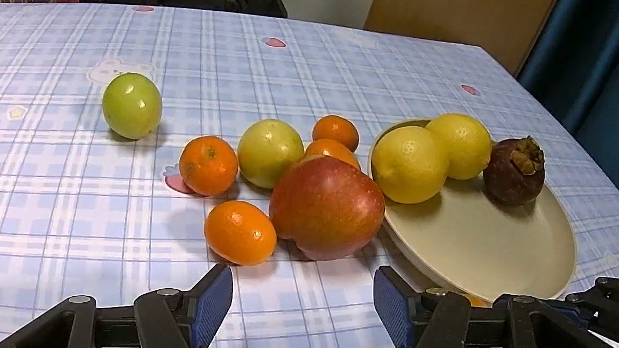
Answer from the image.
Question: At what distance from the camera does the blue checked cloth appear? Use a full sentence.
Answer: Relative to the camera, the blue checked cloth sits at a depth of 0.207 m.

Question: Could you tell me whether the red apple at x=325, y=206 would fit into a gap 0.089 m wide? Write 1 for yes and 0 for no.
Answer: 1

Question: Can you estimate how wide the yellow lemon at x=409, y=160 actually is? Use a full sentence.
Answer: The real width of the yellow lemon at x=409, y=160 is roughly 0.056 m.

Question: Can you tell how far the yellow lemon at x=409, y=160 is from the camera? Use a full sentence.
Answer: The z-distance from the camera to the yellow lemon at x=409, y=160 is 0.273 m.

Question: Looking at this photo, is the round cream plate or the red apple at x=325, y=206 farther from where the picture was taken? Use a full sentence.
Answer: Between the round cream plate and the red apple at x=325, y=206, the more distant from the lens is the round cream plate.

